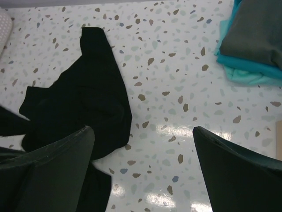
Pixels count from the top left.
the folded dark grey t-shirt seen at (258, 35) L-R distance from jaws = 21.7 cm right
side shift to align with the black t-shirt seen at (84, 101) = 16.3 cm left
